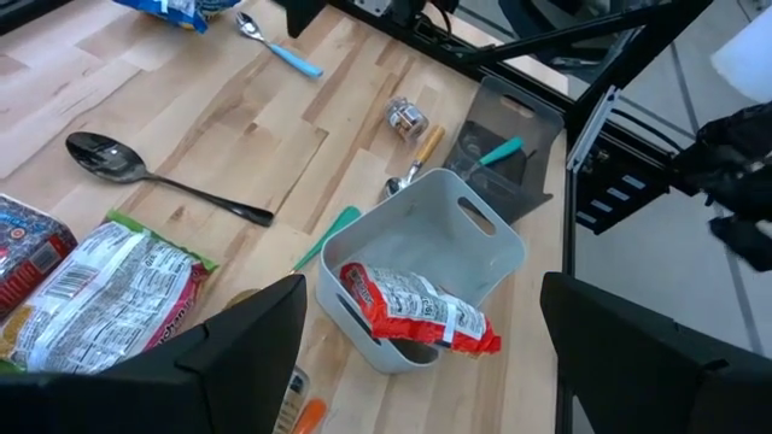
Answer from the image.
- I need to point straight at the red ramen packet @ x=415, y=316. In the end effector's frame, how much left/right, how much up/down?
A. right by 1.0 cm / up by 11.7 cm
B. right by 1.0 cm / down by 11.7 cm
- B
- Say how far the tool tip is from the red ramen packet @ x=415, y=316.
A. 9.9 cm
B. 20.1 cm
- B
